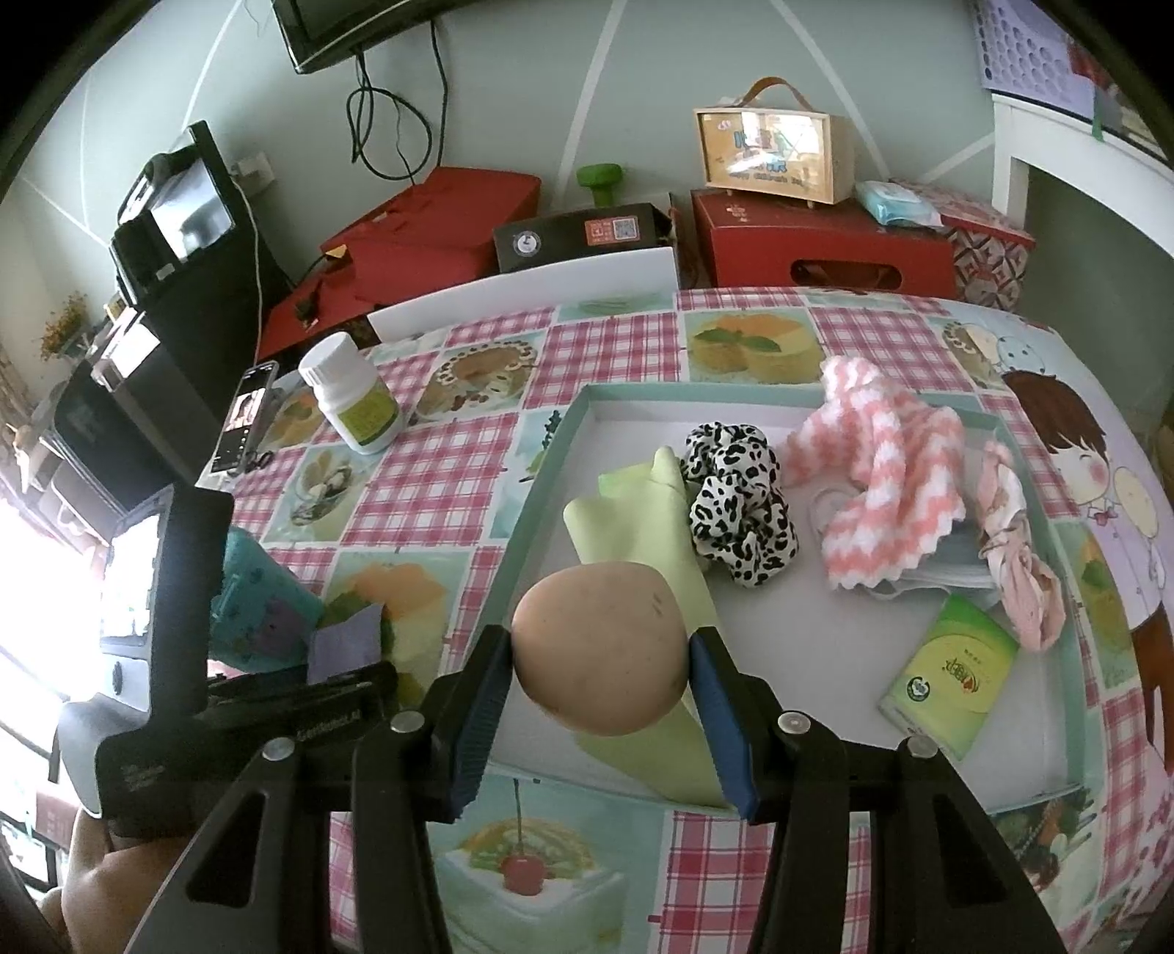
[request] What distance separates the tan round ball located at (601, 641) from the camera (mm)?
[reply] ~107 mm
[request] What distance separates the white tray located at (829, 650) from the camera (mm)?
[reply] ~181 mm
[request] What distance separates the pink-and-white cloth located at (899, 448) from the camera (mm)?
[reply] ~162 mm
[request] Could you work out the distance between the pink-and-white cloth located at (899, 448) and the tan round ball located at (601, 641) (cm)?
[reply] ~15.3 cm
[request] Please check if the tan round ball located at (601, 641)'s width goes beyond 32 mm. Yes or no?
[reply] yes
